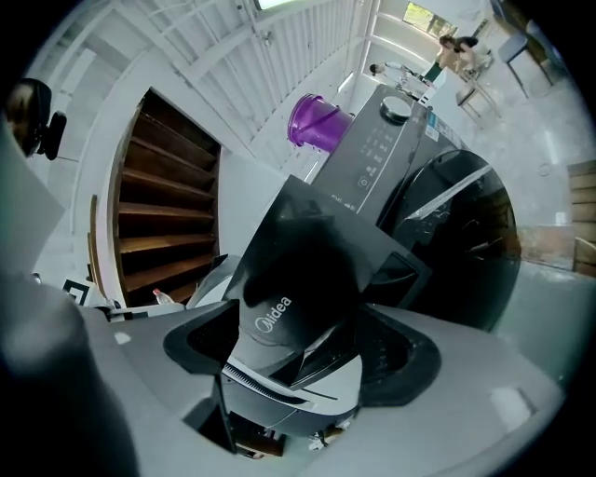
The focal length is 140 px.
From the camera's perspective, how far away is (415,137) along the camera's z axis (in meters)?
0.194

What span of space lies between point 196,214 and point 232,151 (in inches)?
39.10

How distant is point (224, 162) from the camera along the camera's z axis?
1604 millimetres

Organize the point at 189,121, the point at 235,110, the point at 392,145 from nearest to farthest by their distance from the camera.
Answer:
the point at 392,145 → the point at 189,121 → the point at 235,110

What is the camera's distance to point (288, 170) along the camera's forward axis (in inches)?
150.08

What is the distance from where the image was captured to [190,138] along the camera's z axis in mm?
1149

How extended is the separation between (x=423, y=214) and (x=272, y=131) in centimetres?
295.8

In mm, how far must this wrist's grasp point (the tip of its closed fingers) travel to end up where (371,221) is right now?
183

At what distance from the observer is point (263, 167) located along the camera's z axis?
63.10 inches

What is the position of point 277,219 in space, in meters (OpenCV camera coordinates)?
(-0.012, -0.008, 0.079)

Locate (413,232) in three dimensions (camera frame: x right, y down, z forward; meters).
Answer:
(0.159, -0.001, 0.164)

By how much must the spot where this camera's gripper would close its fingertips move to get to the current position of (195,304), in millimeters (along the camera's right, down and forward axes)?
(-373, 207, 311)

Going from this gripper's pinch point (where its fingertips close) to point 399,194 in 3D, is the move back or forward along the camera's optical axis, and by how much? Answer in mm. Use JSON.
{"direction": "forward", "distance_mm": 97}

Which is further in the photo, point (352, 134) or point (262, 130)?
point (262, 130)

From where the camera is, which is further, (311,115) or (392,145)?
(311,115)

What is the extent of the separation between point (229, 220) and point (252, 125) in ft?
5.205

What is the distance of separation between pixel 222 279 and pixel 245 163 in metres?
1.596

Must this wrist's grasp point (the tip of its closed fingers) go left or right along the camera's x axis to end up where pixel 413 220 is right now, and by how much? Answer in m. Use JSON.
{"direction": "right", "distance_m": 0.167}

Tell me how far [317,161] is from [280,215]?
5.352 metres

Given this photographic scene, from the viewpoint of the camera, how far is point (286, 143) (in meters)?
3.002

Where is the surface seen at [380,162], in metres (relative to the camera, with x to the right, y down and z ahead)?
(0.140, -0.122, 0.209)

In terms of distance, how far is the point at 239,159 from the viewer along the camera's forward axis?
161.2 cm

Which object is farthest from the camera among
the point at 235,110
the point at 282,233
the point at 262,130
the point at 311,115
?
the point at 262,130

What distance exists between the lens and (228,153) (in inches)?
63.50

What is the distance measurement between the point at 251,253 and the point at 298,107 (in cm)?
39.8

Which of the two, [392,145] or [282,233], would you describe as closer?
[282,233]

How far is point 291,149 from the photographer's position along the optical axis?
3347 mm
